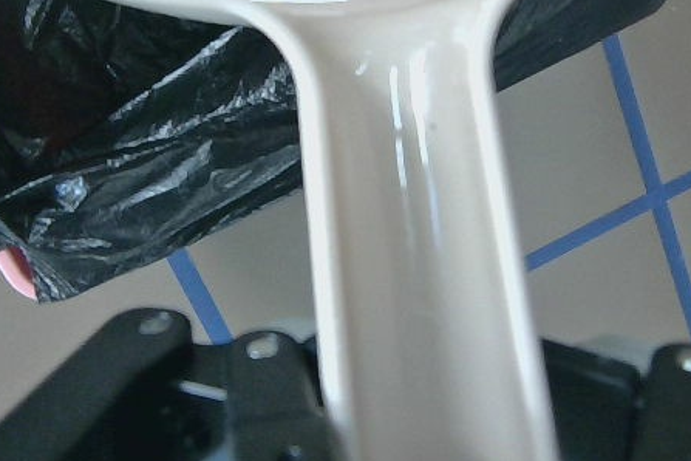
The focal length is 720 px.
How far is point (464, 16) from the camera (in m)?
0.132
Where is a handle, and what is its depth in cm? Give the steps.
Location: (432, 367)
Endpoints: (314, 273), (517, 247)
Span in pixels = √((517 - 314)² + (273 - 247)²) = 205 px
Physical span ≈ 3.3 cm
Distance = focal length · physical span / span in pixels = 720 · 3.3 / 205 = 11.6 cm
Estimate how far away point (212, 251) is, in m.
0.355
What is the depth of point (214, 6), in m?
0.130
